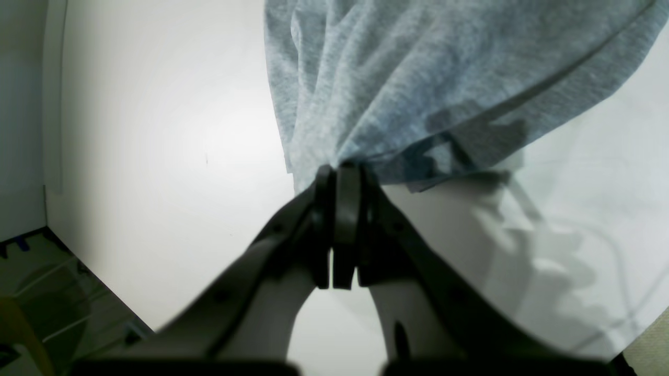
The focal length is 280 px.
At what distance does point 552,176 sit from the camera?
0.659ft

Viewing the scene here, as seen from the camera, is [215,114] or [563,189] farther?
[215,114]

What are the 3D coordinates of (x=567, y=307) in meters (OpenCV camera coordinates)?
(0.181, 0.093, 0.224)

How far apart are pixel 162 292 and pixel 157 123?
28.7 centimetres

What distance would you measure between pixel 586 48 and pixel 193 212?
42.6cm

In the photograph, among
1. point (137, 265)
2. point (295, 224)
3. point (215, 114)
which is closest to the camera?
point (295, 224)

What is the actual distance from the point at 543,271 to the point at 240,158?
12.20 inches

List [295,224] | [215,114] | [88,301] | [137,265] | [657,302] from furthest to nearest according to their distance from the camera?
[88,301]
[137,265]
[215,114]
[657,302]
[295,224]

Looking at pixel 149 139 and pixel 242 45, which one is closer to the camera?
pixel 242 45

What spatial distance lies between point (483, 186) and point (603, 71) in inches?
3.87

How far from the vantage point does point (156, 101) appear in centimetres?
35.0

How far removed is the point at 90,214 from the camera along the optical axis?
0.531 m

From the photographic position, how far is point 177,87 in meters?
0.326

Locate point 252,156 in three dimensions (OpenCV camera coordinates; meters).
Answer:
(-0.098, -0.039, 0.316)

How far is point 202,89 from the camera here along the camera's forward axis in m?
0.311

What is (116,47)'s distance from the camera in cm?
34.7

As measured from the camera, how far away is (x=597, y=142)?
0.602ft

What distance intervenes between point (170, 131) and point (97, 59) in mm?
148

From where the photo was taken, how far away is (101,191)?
49.0 cm

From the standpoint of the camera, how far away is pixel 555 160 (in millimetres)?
196

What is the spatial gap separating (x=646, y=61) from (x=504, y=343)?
0.206 meters

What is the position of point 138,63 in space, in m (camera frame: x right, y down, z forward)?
(-0.244, -0.155, 0.340)

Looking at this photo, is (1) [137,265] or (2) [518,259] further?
(1) [137,265]
